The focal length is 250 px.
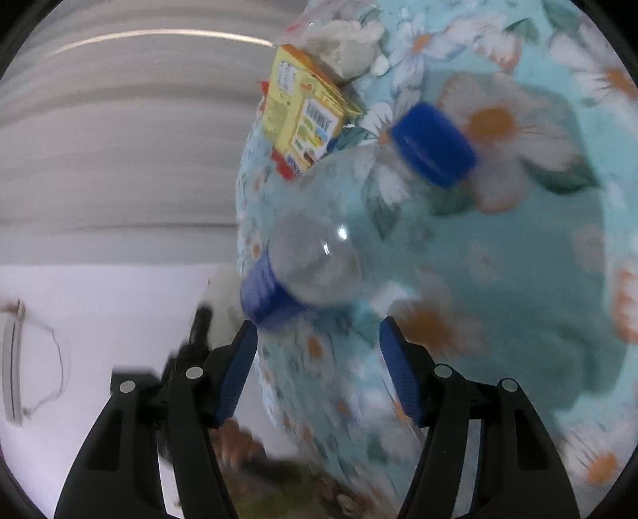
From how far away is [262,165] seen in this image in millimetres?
362

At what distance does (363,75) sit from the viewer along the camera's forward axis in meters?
0.145

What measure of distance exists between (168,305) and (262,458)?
1387mm

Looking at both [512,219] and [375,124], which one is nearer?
[512,219]

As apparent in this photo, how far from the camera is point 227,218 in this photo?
1414mm

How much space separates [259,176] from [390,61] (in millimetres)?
292

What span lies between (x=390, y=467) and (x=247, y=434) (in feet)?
0.568

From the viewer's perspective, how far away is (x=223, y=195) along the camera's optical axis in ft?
4.151

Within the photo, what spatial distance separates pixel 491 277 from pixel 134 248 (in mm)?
1482

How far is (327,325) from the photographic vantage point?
0.657ft

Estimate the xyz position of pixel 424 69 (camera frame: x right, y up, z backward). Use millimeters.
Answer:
(61, 112, -97)

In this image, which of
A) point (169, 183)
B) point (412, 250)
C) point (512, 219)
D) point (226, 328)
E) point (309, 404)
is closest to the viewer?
point (512, 219)

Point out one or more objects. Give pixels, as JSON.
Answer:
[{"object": "clear bottle", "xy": [339, 236]}]

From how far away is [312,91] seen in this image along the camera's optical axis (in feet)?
0.456

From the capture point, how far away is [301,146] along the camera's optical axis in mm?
182

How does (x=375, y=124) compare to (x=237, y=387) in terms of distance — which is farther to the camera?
(x=375, y=124)

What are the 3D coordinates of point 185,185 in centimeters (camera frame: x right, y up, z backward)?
(-69.1, 41.8, -111.0)

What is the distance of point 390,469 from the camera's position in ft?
0.410
